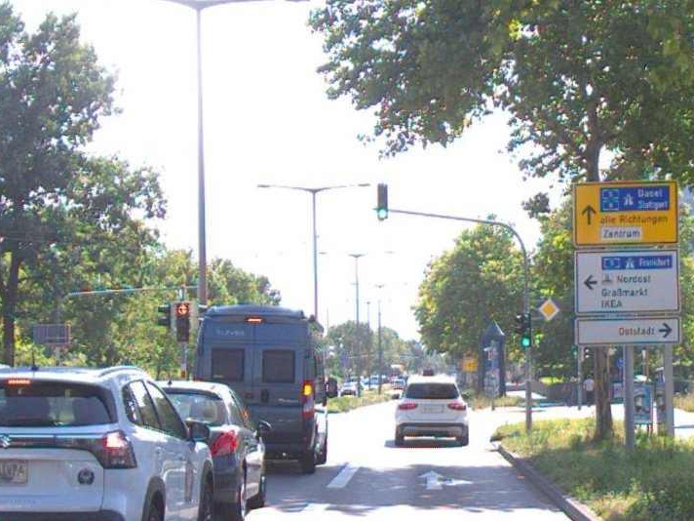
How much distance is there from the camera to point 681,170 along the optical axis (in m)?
32.2

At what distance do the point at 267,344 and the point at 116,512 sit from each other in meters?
15.5

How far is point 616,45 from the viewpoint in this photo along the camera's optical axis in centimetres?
2816

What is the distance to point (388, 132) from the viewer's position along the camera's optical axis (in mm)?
32155

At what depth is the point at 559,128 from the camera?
32.7 meters

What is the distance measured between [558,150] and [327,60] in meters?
5.68

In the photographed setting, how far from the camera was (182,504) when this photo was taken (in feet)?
41.1

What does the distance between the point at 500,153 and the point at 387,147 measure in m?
2.33

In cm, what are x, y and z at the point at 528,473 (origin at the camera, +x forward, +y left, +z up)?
(2604, -304, -338)

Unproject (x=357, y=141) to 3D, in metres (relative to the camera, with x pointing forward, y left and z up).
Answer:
(31.87, -0.21, 2.26)

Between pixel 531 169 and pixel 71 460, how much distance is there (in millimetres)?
24205

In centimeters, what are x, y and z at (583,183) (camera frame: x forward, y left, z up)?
(2940, -442, 137)

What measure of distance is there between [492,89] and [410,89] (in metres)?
2.65

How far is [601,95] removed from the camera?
30.4 m

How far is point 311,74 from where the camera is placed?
104 feet

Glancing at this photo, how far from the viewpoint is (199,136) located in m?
38.2

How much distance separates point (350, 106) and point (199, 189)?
7.45 m

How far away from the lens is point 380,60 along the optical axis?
3074 cm
